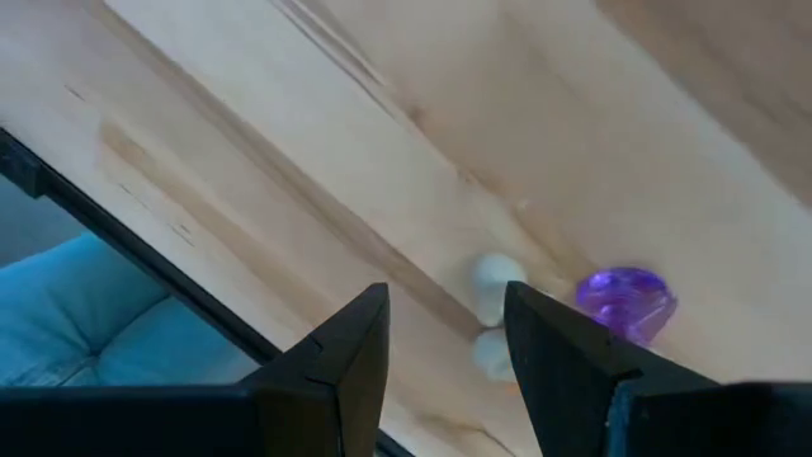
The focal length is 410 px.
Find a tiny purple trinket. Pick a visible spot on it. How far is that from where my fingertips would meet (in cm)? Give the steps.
Where the fingertips would meet: at (452, 299), depth ≈ 10.9 cm
Tiny purple trinket: at (624, 297), depth ≈ 11.5 cm
Forward = object depth - fingertip depth = 11.5 - 10.9 = 0.6 cm
Right of the fingertips ≈ 4.9 cm
Down from the fingertips ≈ 0.1 cm
Straight-line distance = sqrt(forward^2 + right^2 + down^2) = sqrt(0.6^2 + 4.9^2 + 0.1^2) = 4.9 cm
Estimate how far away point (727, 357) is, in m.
0.12
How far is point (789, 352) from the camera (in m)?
0.11
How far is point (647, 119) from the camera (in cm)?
9.4
